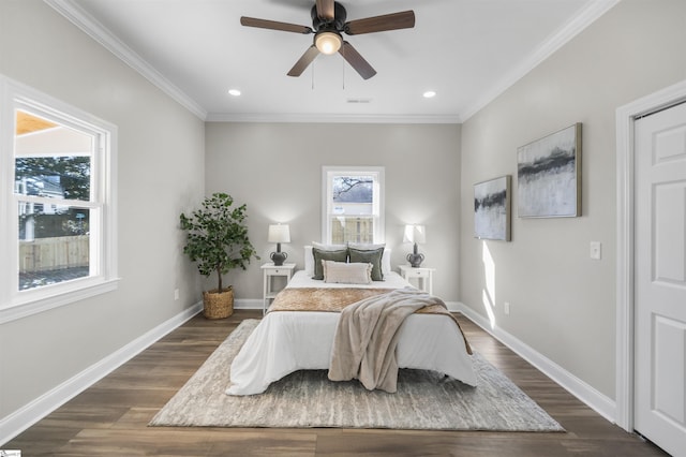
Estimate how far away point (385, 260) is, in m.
4.320
